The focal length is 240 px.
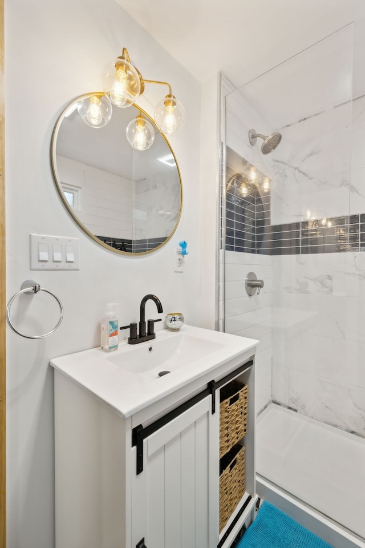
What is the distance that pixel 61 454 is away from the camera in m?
0.85

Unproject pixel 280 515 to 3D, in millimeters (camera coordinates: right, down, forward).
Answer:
(485, 1191, 1173)

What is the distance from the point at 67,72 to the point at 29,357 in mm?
1107

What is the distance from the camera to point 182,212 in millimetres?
1499

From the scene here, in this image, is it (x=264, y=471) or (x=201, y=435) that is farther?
(x=264, y=471)

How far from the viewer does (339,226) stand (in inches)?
55.4

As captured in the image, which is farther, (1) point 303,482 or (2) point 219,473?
(1) point 303,482

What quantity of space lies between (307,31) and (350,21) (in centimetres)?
20

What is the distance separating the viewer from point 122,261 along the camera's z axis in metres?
1.15

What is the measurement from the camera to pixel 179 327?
1319mm

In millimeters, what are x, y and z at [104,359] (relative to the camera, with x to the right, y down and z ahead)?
(-297, 325, 907)

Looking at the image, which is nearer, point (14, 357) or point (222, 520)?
point (14, 357)

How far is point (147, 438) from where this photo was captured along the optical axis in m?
0.64

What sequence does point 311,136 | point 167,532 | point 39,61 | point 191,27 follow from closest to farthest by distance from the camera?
point 167,532 < point 39,61 < point 191,27 < point 311,136

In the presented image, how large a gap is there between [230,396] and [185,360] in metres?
0.26

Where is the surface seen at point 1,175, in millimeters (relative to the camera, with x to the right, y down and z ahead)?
(-581, -316, 765)

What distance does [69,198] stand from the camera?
95cm

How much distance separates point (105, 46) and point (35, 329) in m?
1.26

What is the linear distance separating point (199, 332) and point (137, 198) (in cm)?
78

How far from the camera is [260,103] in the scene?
1627 millimetres

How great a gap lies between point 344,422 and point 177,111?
2112mm

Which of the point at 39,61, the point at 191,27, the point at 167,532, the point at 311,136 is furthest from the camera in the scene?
the point at 311,136

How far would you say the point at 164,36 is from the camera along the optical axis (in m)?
1.31
